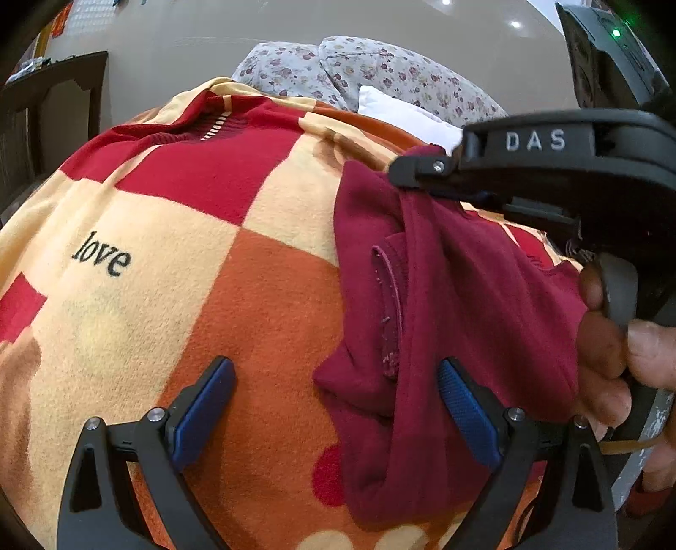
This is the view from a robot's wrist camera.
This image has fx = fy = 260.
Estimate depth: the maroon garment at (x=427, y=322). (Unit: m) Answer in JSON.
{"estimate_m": 0.103}

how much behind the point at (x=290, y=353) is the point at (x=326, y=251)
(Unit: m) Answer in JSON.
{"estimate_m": 0.037}

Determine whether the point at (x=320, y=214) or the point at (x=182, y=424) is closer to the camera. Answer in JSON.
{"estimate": "point at (x=182, y=424)"}

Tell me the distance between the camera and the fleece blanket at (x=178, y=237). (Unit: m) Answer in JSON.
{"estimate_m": 0.129}

